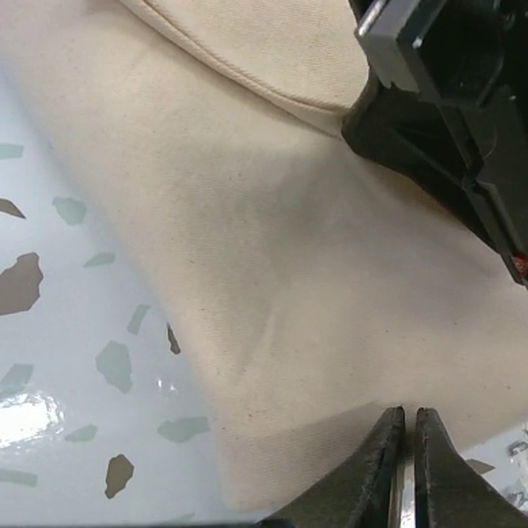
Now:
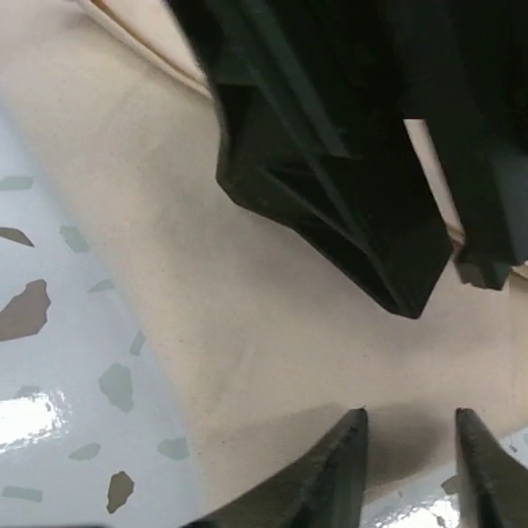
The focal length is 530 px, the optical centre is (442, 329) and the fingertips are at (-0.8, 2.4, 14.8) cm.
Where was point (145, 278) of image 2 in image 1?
[163, 245]
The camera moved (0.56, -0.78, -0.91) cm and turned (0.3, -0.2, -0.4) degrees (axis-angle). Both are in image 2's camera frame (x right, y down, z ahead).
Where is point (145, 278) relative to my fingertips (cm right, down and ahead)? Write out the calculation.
Same point in image 1: (163, 245)
Lens distortion: small
Corrected for the turn = (163, 245) rotated by (-0.3, 0.2, 0.4) degrees = (166, 246)
Disparity in y = 246 - 278 = -32 px
Pixels from centre = 246 - 329 = -83 px
Depth = (focal length * move down - pixels from centre * move ahead) / disparity = (530 * (-0.78) - (-83) * (-0.91)) / (-32) = (-413.4 - 75.53) / (-32) = -488.93 / (-32) = 15.3 cm
Right of the camera = (x - centre x) * depth / focal length = (145 - 442) * 15.3 / 530 = -8.6 cm
Down from the camera = (y - centre y) * depth / focal length = (278 - 329) * 15.3 / 530 = -1.5 cm
Offset = (right, down, depth) - fingertips = (-8.6, -1.5, 15.3) - (-0.8, 2.4, 14.8) = (-7.8, -3.9, 0.5) cm
Between the fingers? no
